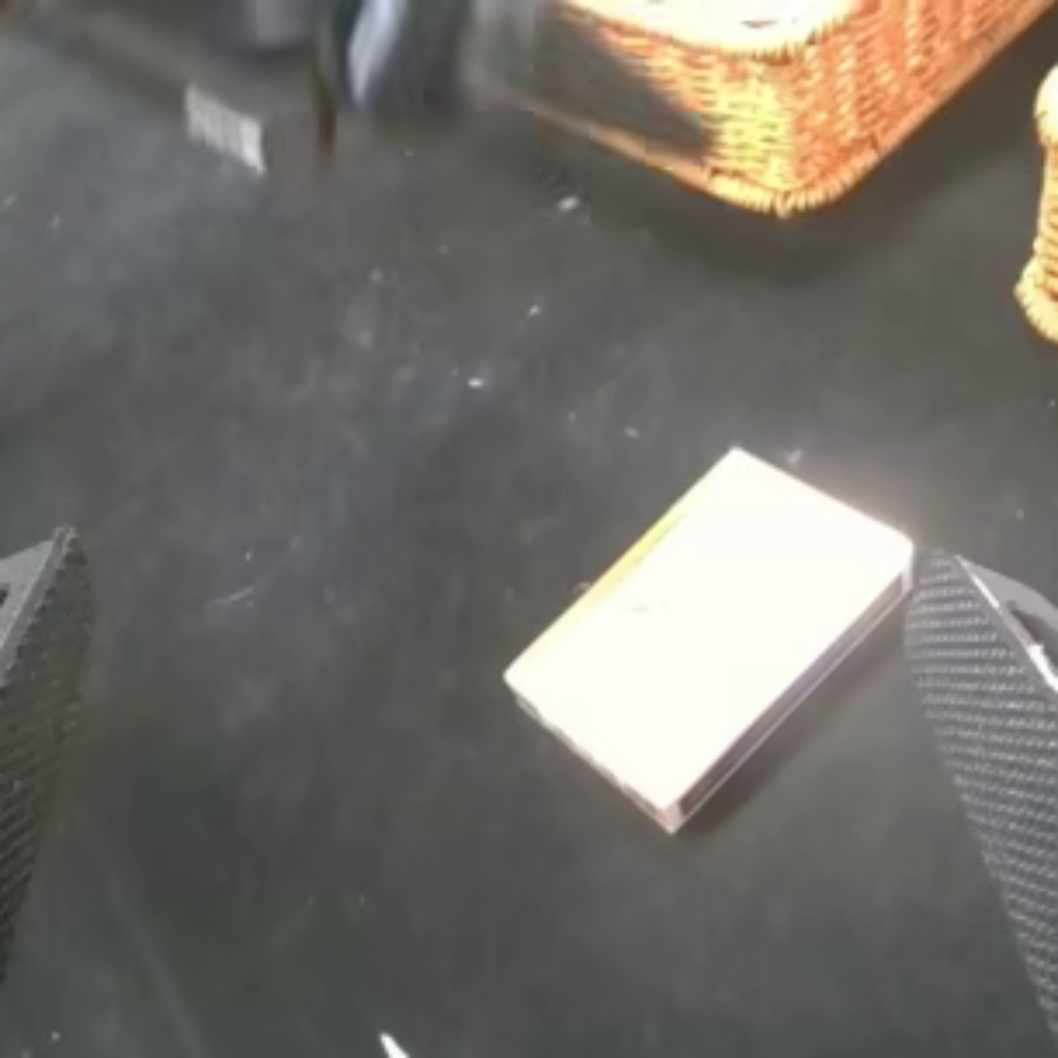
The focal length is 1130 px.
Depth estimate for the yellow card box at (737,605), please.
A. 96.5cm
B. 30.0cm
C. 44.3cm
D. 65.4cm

B

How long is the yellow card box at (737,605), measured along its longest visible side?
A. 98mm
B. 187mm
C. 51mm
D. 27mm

A

